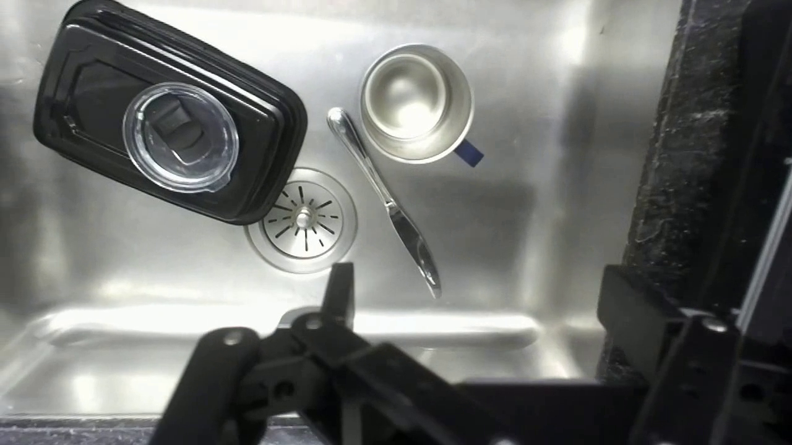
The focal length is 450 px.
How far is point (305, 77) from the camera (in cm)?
41.8
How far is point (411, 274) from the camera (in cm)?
48.8
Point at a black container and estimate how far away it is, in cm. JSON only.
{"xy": [119, 53], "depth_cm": 35.4}
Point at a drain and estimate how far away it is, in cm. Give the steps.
Position in the image: (301, 237)
Edges: (274, 265), (341, 186)
Span in pixels = sqrt((341 - 274)**2 + (265 - 186)**2) = 104 px
Actual span ~ 11.2 cm
Depth = focal length * actual span / span in pixels = 450 * 11.2 / 104 = 48.5 cm
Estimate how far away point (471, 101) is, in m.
0.412
